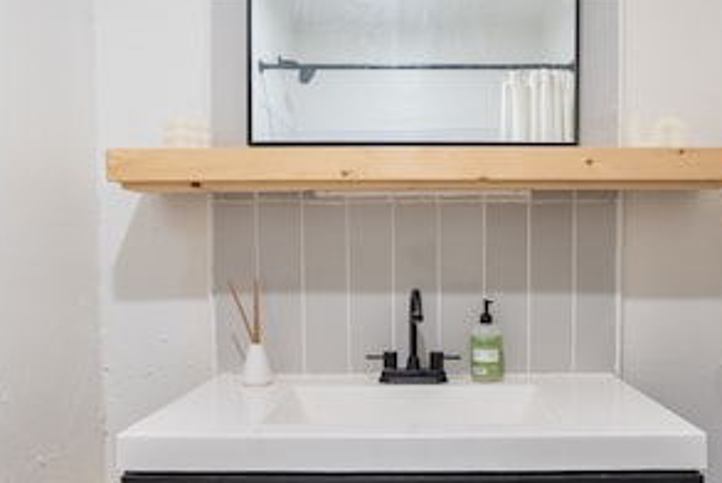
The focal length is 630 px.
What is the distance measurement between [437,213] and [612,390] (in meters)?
0.52

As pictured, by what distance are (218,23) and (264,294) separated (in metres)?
0.61

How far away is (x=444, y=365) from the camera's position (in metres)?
1.39

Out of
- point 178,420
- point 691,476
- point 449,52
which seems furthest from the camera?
point 449,52

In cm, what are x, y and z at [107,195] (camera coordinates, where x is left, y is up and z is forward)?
(55, 11, 149)

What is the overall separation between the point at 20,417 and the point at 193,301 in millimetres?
376

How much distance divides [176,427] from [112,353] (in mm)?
503

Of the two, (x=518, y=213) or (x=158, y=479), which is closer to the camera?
(x=158, y=479)

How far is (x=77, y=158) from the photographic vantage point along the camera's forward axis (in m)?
1.42

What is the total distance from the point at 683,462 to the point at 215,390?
89cm

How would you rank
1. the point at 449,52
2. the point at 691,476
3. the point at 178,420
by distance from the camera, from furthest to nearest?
1. the point at 449,52
2. the point at 178,420
3. the point at 691,476

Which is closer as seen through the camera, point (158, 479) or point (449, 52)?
point (158, 479)

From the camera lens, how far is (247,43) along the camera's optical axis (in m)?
1.41

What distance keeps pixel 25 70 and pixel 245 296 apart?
614mm

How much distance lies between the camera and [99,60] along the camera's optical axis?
4.81 ft

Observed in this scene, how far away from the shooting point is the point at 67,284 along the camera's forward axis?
4.56ft

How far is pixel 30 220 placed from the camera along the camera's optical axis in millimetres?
1272

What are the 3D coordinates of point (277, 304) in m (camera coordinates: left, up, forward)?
(0.17, -0.13, 1.45)

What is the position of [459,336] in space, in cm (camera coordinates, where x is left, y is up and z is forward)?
(-23, -21, 140)

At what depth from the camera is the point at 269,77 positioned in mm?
1387

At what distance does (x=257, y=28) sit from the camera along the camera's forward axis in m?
1.39

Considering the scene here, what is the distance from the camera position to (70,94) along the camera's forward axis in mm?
1386
